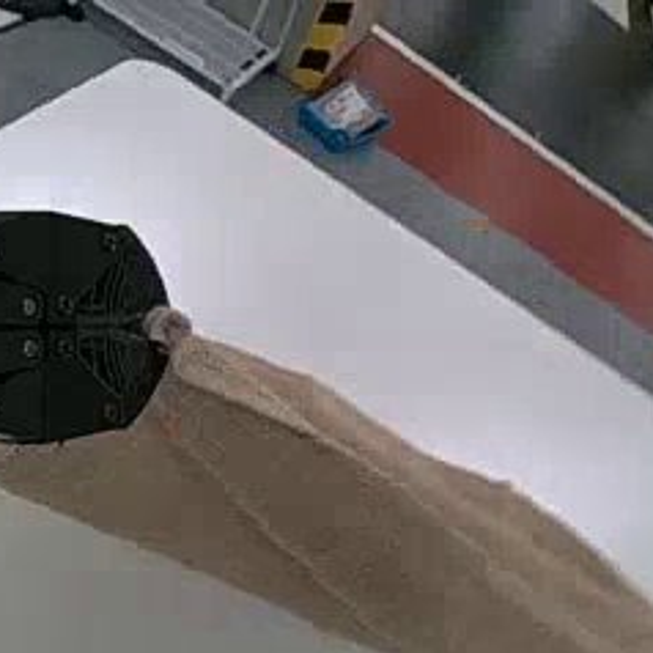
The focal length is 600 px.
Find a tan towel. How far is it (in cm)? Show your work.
Location: (253, 481)
Edges: (307, 616), (388, 432)
Span in the image = sqrt((388 - 307)^2 + (616 - 432)^2) = 201 px
True span: about 13.1 cm
Distance = focal length * true span / span in the image = 600 * 13.1 / 201 = 39.1 cm
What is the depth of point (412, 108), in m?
2.603
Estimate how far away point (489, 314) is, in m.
0.620
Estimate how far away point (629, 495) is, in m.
0.567
